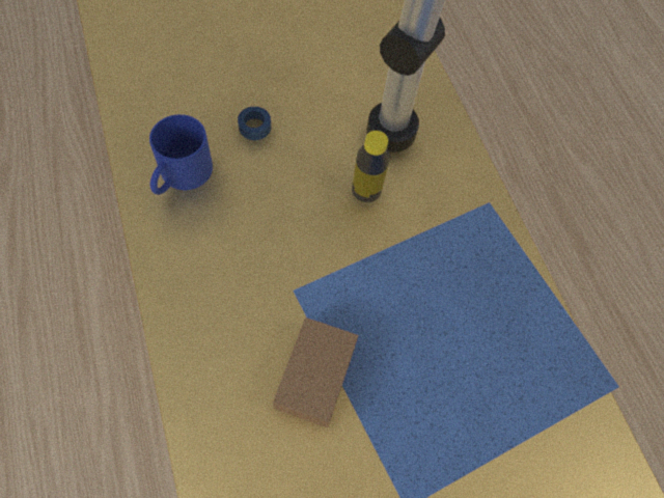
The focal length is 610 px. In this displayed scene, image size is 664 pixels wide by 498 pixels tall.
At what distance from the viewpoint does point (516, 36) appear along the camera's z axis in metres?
1.97

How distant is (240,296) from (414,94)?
373 millimetres

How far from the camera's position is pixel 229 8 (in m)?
1.07

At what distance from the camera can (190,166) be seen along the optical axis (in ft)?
2.81

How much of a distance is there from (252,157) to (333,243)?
7.47 inches

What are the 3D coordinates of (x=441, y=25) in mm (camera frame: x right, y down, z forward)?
(140, -286, 785)

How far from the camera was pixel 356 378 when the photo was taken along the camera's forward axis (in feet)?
2.61

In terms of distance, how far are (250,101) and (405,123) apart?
0.25 metres

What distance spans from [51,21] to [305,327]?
160.2 centimetres

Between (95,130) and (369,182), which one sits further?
(95,130)

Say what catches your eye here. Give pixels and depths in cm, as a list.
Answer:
- mug (177, 144): 92.5 cm
- bottle (370, 167): 83.3 cm
- box (315, 372): 75.6 cm

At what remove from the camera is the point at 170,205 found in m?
0.89

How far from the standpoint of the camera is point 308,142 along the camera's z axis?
955 mm

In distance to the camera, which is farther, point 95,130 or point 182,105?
point 95,130

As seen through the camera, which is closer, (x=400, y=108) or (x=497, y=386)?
(x=497, y=386)

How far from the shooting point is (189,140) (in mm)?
920

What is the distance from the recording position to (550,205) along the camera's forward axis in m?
1.70

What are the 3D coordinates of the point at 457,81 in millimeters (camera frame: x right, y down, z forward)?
(382, -512, 1874)
